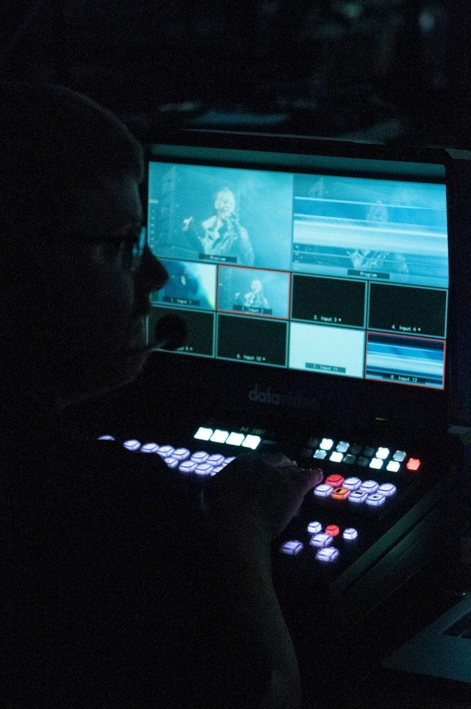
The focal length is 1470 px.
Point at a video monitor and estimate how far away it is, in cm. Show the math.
Position in the image: (303, 262)
Edge pixels: (148, 212), (447, 304)
Size in the image = √((447 - 148)² + (304 - 212)²) = 313 px
Actual size ≈ 33.0 cm
Distance = focal length · actual size / size in the image = 1470 · 33.0 / 313 = 155.0 cm
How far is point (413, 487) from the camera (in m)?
1.426
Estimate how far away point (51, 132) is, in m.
1.126
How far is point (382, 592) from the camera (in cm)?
138.5
